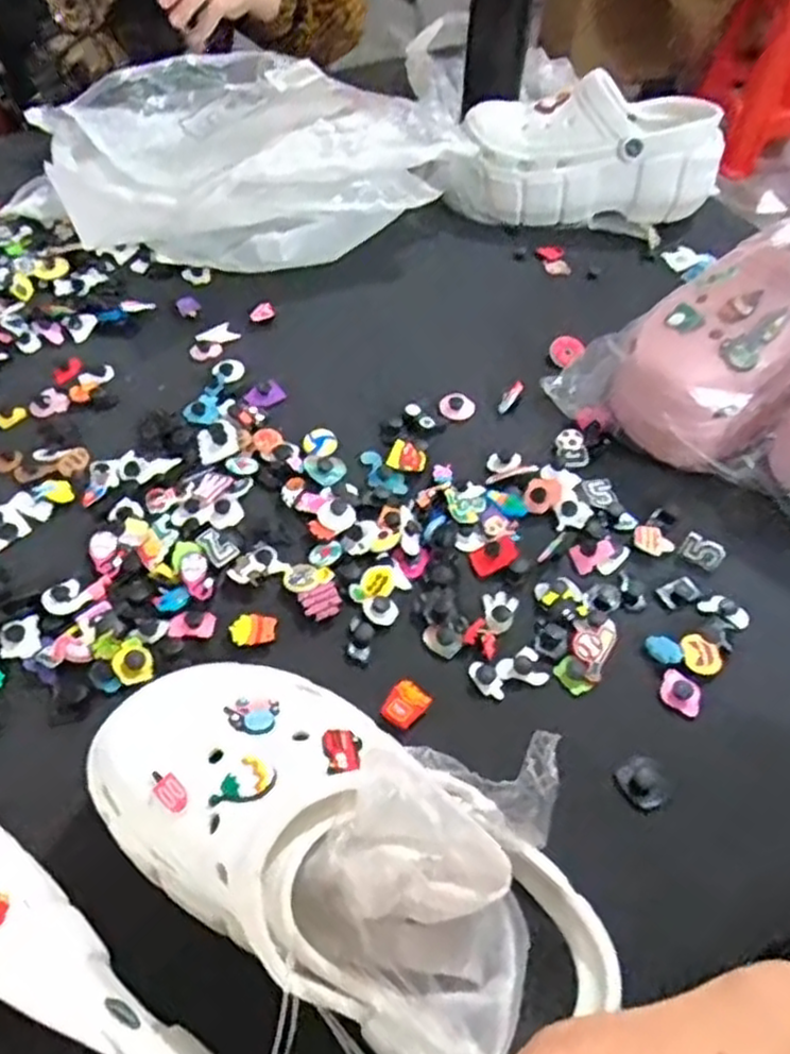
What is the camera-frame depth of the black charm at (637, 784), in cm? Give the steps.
Opposite edges: (626, 761), (660, 808)
Physical span across the view ≈ 3.1 cm
Apparent span = √((660 − 626)² + (808 − 761)²) = 58 px
Focal length ≈ 760 px
Distance = focal length × physical span / apparent span = 760 × 3.1 / 58 = 40.6 cm
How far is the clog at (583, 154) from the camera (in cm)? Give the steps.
Opposite edges: (448, 159), (716, 182)
Physical span across the view ≈ 25.7 cm
Apparent span = √((716 − 448)² + (182 − 159)²) = 269 px
Distance = focal length × physical span / apparent span = 760 × 25.7 / 269 = 72.6 cm
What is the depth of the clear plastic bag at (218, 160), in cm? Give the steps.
Opposite edges: (44, 174), (459, 137)
Physical span across the view ≈ 39.6 cm
Apparent span = √((459 − 44)² + (174 − 137)²) = 417 px
Distance = focal length × physical span / apparent span = 760 × 39.6 / 417 = 72.2 cm
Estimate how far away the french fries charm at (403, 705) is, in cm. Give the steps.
Opposite edges: (419, 686), (390, 725)
Physical span across the view ≈ 2.7 cm
Apparent span = √((419 − 390)² + (725 − 686)²) = 49 px
Distance = focal length × physical span / apparent span = 760 × 2.7 / 49 = 41.9 cm
